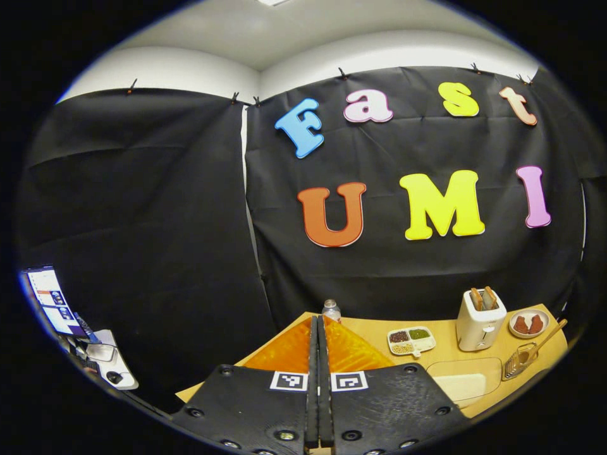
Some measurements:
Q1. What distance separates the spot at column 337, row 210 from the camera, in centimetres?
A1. Approx. 82.5 cm.

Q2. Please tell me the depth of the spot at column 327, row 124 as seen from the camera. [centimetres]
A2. Approx. 84.2 cm.

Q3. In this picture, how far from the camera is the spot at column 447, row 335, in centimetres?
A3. Approx. 40.7 cm.

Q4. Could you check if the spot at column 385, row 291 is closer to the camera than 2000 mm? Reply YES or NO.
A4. YES.

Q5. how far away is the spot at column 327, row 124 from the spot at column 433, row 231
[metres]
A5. Approx. 0.714 m.

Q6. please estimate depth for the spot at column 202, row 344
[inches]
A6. Approx. 29.2 in.

